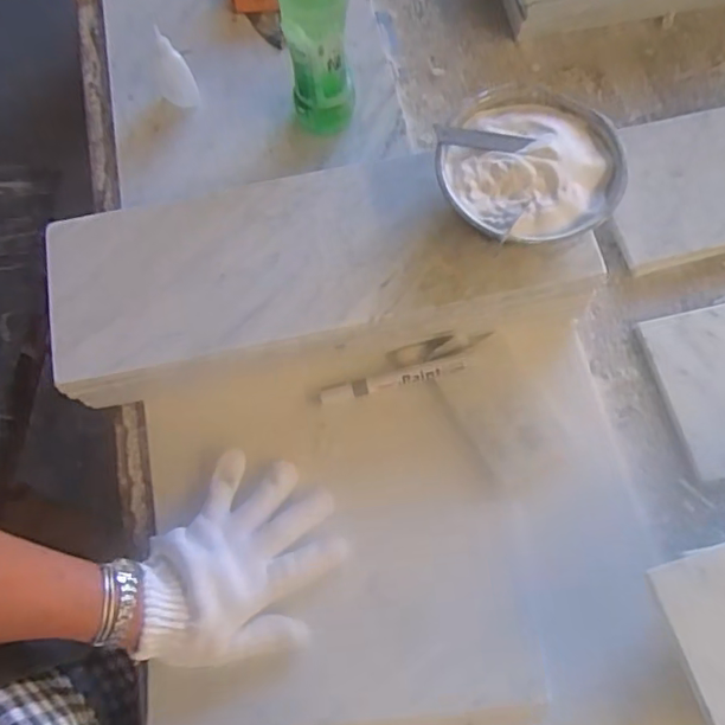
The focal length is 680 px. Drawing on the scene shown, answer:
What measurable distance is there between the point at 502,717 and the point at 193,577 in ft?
0.836

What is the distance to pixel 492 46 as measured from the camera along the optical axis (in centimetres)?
75.0

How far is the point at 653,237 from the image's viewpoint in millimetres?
650

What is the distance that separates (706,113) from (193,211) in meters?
0.521

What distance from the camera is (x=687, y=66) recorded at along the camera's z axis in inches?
28.54

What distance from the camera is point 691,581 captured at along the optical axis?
46.3 cm

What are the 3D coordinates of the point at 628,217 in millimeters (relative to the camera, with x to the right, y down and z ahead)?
(258, -141, 657)

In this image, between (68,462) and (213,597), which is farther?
(68,462)

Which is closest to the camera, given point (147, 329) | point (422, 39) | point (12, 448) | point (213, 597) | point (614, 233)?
point (213, 597)

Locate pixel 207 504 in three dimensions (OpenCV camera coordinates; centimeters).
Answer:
(-12.7, 11.6, 55.7)

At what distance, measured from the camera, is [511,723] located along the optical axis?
508 mm

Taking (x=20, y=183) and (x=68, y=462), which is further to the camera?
(x=68, y=462)

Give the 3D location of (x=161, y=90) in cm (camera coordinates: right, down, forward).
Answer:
(-21.7, -29.4, 73.3)

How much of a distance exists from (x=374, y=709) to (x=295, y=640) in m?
0.079

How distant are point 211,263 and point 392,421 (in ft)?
0.668

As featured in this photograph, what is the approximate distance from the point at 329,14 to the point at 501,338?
31.7 centimetres

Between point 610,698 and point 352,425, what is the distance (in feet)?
0.946

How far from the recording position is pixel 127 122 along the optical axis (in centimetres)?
73.1

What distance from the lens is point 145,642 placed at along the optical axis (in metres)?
0.486

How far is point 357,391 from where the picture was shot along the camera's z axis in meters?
0.598

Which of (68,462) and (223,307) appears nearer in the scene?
(223,307)

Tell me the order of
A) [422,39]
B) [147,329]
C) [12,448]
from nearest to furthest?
[147,329]
[422,39]
[12,448]

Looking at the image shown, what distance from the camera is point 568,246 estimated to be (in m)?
0.554
